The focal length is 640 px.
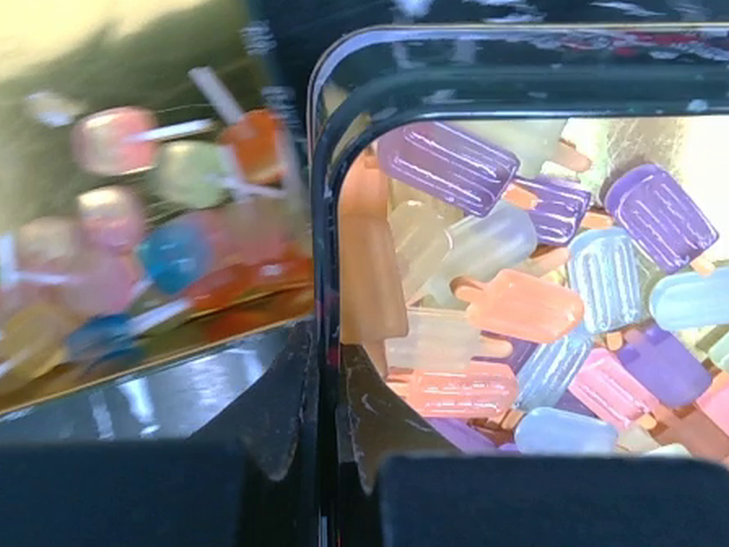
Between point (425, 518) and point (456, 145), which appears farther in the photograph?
point (456, 145)

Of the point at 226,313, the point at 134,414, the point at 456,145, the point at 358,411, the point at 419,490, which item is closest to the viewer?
the point at 419,490

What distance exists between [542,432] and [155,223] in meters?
0.134

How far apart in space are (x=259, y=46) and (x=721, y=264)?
0.153 m

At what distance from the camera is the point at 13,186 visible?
0.686 ft

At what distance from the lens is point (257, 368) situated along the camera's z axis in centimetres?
23.2

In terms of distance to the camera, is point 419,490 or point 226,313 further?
point 226,313

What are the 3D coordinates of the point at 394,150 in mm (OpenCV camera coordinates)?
(7, -28, 142)

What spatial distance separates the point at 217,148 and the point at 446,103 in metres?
0.113

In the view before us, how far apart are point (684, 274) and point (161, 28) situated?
0.570 feet

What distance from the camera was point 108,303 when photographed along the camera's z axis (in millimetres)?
203

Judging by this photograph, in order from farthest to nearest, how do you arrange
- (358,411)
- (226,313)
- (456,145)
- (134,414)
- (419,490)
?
(134,414), (226,313), (456,145), (358,411), (419,490)

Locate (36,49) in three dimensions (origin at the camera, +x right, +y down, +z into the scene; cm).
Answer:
(-10.8, -7.4, 20.2)

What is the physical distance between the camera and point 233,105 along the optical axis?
0.693ft

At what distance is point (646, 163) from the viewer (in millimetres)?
150

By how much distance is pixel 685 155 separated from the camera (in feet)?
0.494

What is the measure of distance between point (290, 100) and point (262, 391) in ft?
0.439

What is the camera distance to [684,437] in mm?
175

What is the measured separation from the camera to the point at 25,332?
19.5 cm

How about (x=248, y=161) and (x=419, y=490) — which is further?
(x=248, y=161)

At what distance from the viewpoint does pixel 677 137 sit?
0.149 m

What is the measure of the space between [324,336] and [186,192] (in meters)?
0.109

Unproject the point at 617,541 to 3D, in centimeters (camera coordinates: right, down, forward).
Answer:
(1.3, 1.3, 3.2)
